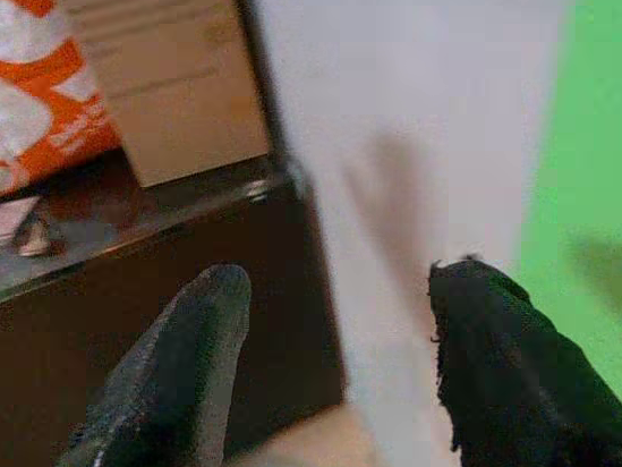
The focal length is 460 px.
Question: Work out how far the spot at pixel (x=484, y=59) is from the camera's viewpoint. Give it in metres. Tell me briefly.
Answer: About 0.214 meters.

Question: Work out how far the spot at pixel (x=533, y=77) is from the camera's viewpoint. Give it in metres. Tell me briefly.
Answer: About 0.191 meters.

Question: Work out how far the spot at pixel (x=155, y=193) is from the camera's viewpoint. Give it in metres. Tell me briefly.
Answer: About 0.565 meters.

